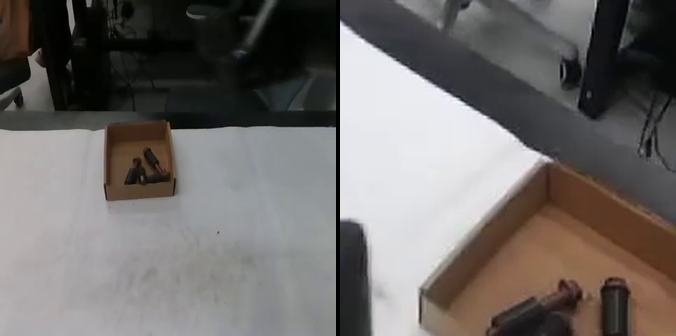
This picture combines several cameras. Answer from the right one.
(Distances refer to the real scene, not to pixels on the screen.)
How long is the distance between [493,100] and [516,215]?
15.7 centimetres

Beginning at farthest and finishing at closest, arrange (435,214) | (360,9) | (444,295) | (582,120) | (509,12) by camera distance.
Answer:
(509,12) > (360,9) > (582,120) > (435,214) > (444,295)

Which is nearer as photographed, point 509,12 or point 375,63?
point 375,63

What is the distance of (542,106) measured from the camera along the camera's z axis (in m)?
0.74

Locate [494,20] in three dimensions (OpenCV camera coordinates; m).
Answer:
(-0.034, -0.360, 1.980)

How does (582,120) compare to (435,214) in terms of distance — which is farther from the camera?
(582,120)

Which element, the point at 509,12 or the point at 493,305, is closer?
the point at 493,305

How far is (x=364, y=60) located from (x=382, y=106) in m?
0.07

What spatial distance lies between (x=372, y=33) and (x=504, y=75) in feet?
0.45

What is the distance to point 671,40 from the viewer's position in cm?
180.7

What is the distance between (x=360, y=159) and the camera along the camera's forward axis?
67.4cm

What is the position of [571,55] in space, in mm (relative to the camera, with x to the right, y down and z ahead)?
(142, -254, 1831)

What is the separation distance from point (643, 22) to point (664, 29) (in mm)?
86

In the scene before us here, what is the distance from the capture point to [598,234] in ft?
2.11

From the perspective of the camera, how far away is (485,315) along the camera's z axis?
0.59 m

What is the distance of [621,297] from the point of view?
0.59 m

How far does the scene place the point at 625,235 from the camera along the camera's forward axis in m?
0.63

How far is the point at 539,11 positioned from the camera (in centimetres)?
205.6

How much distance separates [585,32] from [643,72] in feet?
0.74

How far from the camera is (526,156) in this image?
696 mm

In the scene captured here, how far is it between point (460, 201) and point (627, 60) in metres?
1.25

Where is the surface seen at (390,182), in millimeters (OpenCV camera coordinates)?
(-93, 11, 661)

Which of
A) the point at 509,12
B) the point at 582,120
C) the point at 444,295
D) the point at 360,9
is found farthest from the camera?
the point at 509,12
